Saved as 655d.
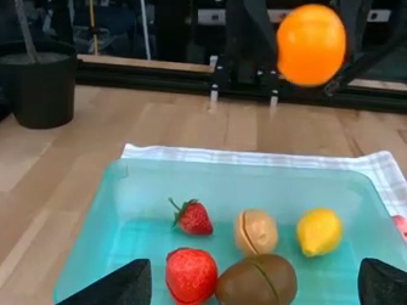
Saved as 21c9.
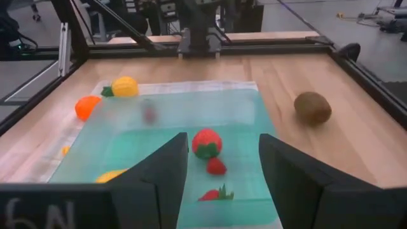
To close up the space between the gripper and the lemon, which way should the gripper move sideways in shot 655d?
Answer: Right
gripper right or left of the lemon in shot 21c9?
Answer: Right
